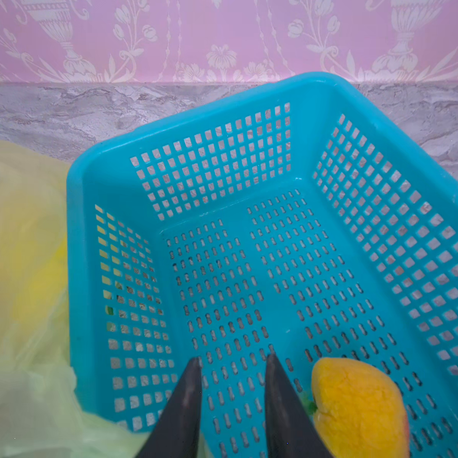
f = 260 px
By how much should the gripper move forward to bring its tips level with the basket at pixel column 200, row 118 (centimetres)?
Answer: about 19.3 cm
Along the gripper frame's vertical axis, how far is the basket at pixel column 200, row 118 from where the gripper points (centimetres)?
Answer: up by 6.1 cm
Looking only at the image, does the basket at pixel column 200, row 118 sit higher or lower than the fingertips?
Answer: higher
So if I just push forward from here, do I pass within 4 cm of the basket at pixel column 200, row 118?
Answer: no
